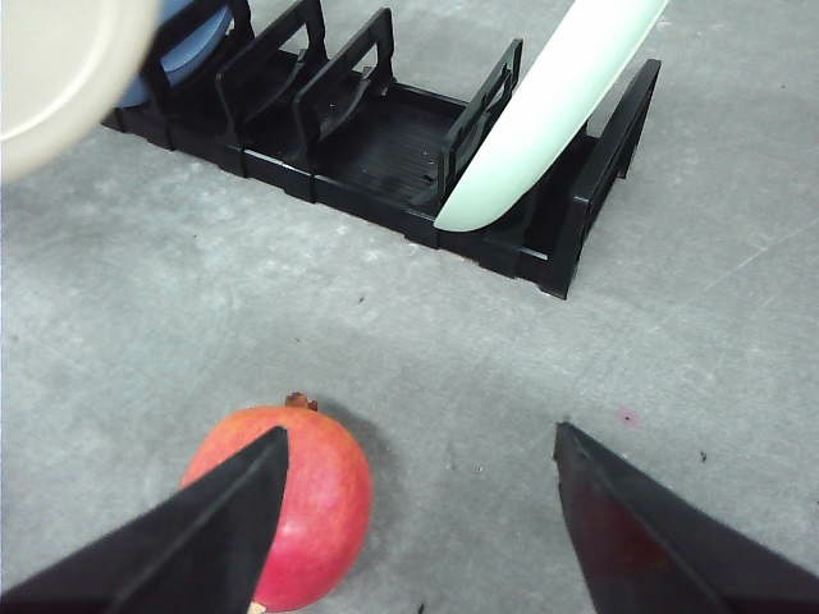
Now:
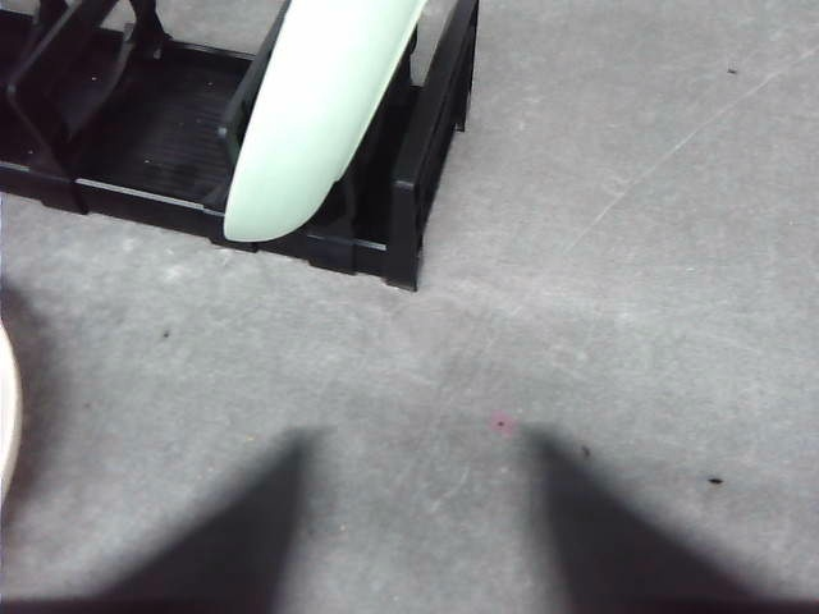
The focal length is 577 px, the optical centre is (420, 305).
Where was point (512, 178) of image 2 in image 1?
[663, 222]
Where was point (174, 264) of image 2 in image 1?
[374, 249]
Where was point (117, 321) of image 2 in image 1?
[326, 284]
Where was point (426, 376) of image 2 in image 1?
[566, 368]
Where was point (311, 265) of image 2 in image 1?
[480, 265]
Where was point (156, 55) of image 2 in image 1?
[383, 93]
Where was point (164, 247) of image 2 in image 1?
[368, 235]
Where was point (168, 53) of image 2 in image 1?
[391, 92]
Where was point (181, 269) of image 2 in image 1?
[378, 253]
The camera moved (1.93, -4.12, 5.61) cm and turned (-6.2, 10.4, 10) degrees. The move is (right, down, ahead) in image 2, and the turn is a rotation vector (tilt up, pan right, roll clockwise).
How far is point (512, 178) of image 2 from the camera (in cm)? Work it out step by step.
Match in image 1: (663, 222)
Lens distortion: small
Without the rotation = (663, 222) rotated by (6.2, -10.4, -10) degrees = (530, 132)
Disparity in y = 132 - 178 = -46 px
Pixels from centre = 132 - 305 = -173 px
Depth = (focal length × move down - pixels from centre × move ahead) / disparity = (577 × (-4.12) - (-173) × 5.61) / (-46) = (-2377.24 - (-970.53)) / (-46) = -1406.71 / (-46) = 30.6 cm
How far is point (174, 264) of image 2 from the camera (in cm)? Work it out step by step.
Match in image 1: (374, 249)
Lens distortion: small
Without the rotation = (374, 249) rotated by (6.2, -10.4, -10) degrees = (249, 201)
Disparity in x = 249 - 174 = 75 px
Pixels from centre = 249 - 420 = -171 px
Depth = (focal length × move right - pixels from centre × move ahead) / disparity = (577 × 1.93 - (-171) × 5.61) / 75 = (1113.61 - (-959.31)) / 75 = 2072.92 / 75 = 27.6 cm
